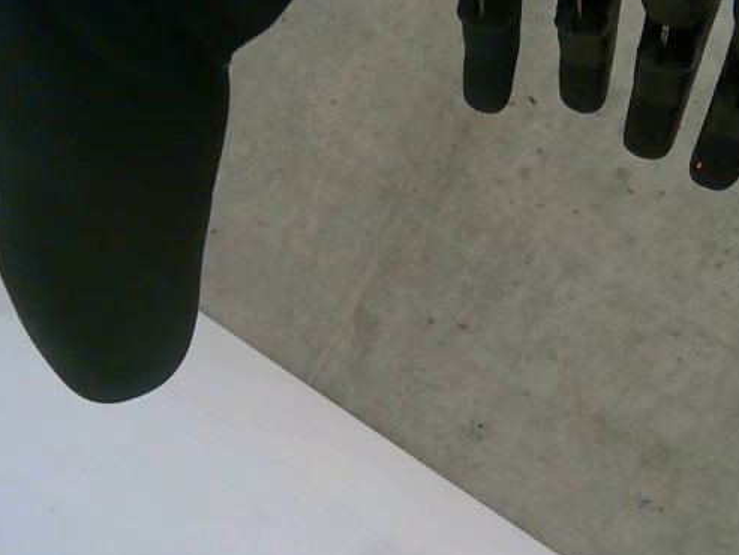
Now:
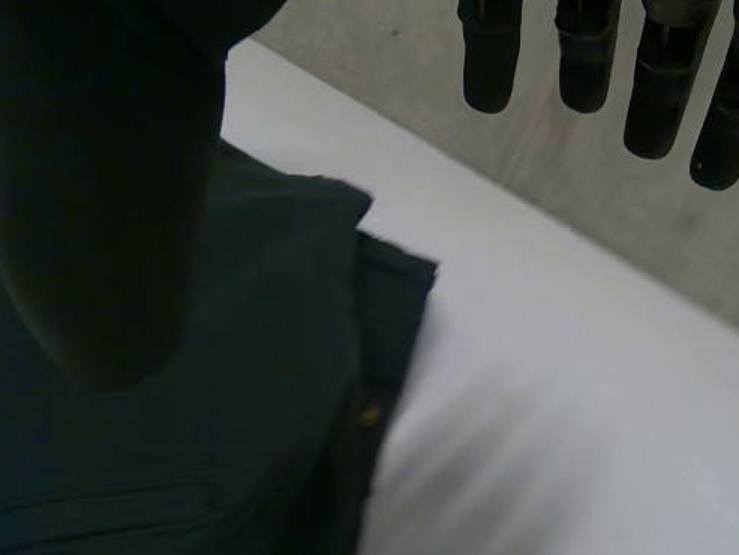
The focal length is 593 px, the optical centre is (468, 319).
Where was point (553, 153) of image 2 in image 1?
[359, 358]
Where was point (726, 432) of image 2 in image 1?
out of view
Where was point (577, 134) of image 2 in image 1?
[381, 342]
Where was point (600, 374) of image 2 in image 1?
out of view
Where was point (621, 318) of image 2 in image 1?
[413, 527]
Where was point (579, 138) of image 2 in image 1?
[382, 347]
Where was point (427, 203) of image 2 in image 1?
[227, 405]
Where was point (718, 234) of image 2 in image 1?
[504, 441]
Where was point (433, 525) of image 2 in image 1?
out of view
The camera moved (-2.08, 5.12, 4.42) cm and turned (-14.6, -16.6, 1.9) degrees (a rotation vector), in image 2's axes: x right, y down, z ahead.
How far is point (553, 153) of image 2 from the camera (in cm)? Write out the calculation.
In image 1: (359, 358)
Lens distortion: small
Corrected for the turn = (359, 358) rotated by (14.6, 16.6, -1.9) degrees = (532, 206)
Parallax in y = 206 - 153 = 53 px
Pixels from centre = 206 - 319 = -113 px
Depth = (focal length × move down - pixels from centre × move ahead) / parallax = (593 × 5.12 - (-113) × 4.42) / 53 = (3036.16 - (-499.46)) / 53 = 3535.62 / 53 = 66.7 cm
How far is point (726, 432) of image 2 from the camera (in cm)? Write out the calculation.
In image 1: out of view, so can't triangulate
Depth by eye ≈ 44.7 cm
